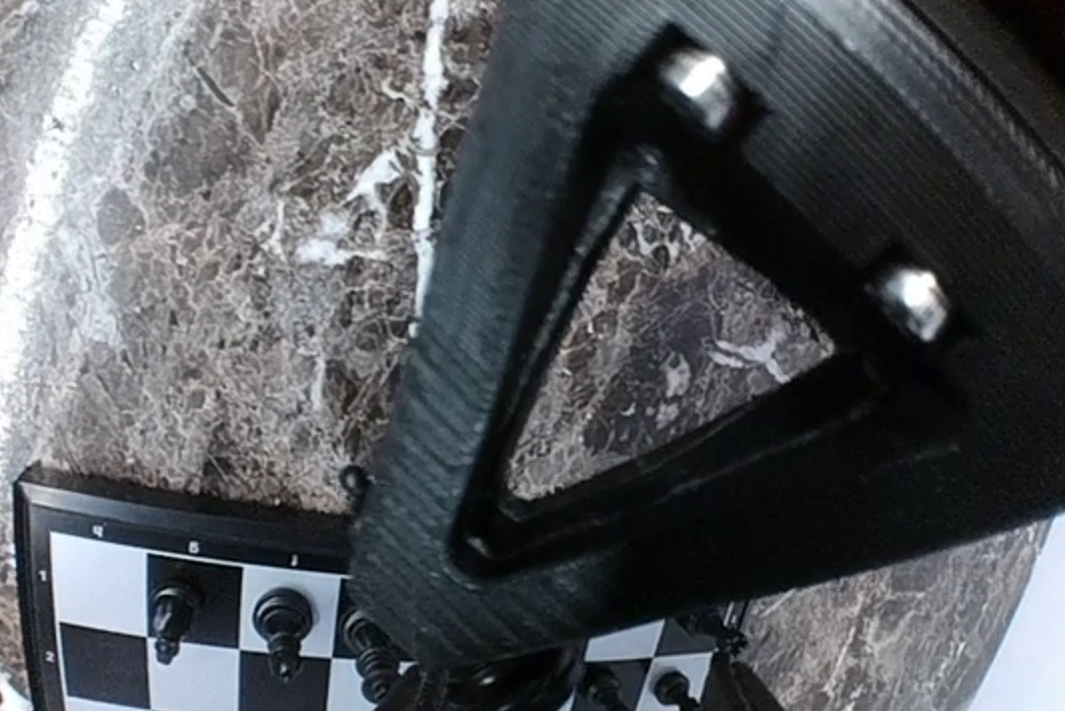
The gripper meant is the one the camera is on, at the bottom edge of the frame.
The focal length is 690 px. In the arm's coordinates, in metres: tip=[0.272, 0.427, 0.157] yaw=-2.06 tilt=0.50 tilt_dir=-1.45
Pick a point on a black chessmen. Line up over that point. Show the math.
Black chessmen: at (175, 605)
Spot straight below the gripper: (404, 440)
Gap right in the picture ~ -0.080 m
Gap up in the picture ~ -0.036 m
Picture right, in the arm's axes = (cos(yaw), sin(yaw)) = (cos(-2.06), sin(-2.06)) = (-0.470, -0.883)
Picture up, in the arm's axes = (-sin(yaw), cos(yaw)) = (0.883, -0.470)
Move = gap right * picture right + gap up * picture up = -0.080 * (-0.470, -0.883) + (-0.036) * (0.883, -0.470) = (0.006, 0.088) m
New position = tip + move = (0.272, 0.427) + (0.006, 0.088) = (0.278, 0.515) m
Distance to move = sqrt(0.006**2 + 0.088**2) = 0.088 m
Lined up before moving (within 0.02 m)? 0.088 >= 0.02, so no
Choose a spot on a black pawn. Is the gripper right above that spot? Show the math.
Black pawn: at (285, 615)
Spot straight below the gripper: (404, 440)
Gap right in the picture ~ -0.047 m
Gap up in the picture ~ -0.045 m
Picture right, in the arm's axes = (cos(yaw), sin(yaw)) = (cos(-2.06), sin(-2.06)) = (-0.470, -0.883)
Picture up, in the arm's axes = (-sin(yaw), cos(yaw)) = (0.883, -0.470)
Move = gap right * picture right + gap up * picture up = -0.047 * (-0.470, -0.883) + (-0.045) * (0.883, -0.470) = (-0.018, 0.063) m
New position = tip + move = (0.272, 0.427) + (-0.018, 0.063) = (0.254, 0.490) m
Distance to move = sqrt((-0.018)**2 + 0.063**2) = 0.066 m
Lined up (within 0.02 m)? 0.066 >= 0.02, so no
